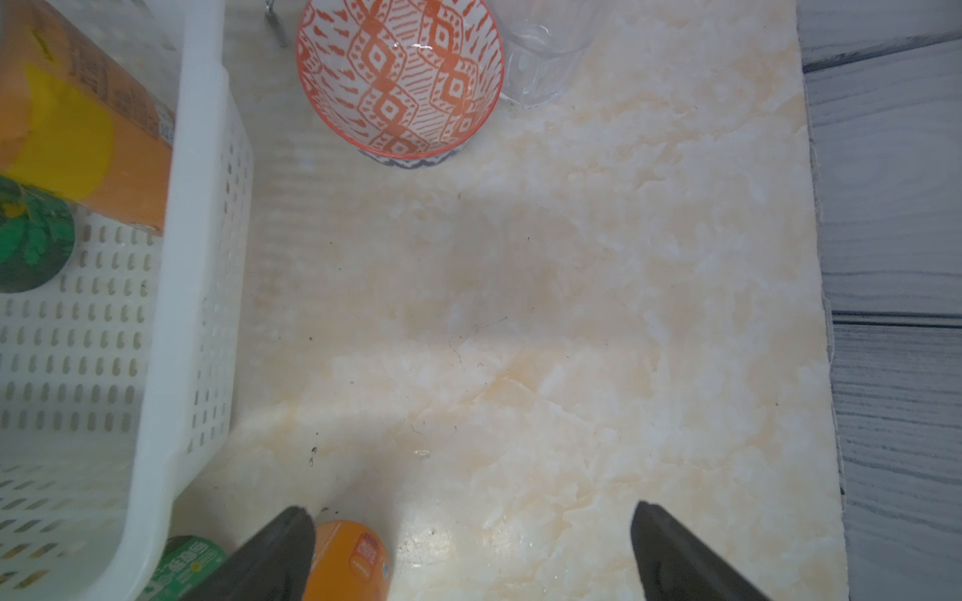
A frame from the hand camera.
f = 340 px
* **the white perforated basket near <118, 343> approach-axis distance ahead of gripper:** 0.117 m
* **tool tip to the orange can near <352, 562>:** 0.131 m
* **required end effector move to reach the red-patterned bowl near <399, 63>:** left 0.054 m / up 0.129 m / forward 0.216 m
* **left/right shift for the white perforated basket:** left 0.226 m
